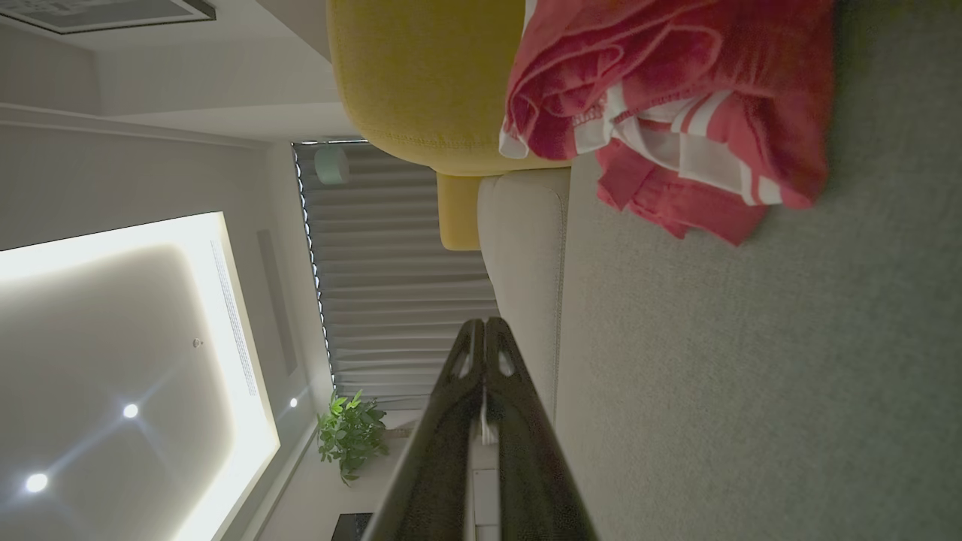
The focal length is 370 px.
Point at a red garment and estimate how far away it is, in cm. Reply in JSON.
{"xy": [676, 113], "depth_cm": 15.7}
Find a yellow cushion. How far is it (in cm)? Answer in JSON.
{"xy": [421, 74], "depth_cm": 47.4}
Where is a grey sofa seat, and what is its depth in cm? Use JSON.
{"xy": [751, 376], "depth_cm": 15.0}
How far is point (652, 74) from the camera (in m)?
0.112
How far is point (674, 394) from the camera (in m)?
0.200
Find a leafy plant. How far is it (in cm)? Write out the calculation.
Position in the image: (350, 435)
Endpoints: (321, 456), (378, 409)
Apparent size = √((378 − 321)² + (456 − 409)²) = 74 px
Real size ≈ 71.6 cm
Distance from the camera = focal length × real size / apparent size = 370 × 71.6 / 74 = 358.0 cm
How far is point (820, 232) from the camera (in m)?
0.119
